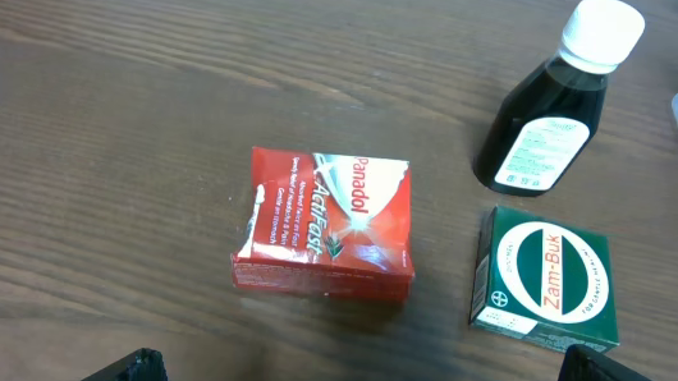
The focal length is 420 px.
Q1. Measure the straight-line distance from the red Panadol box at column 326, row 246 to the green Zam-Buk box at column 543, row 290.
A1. 10.5 centimeters.

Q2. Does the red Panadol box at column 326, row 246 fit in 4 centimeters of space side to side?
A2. No.

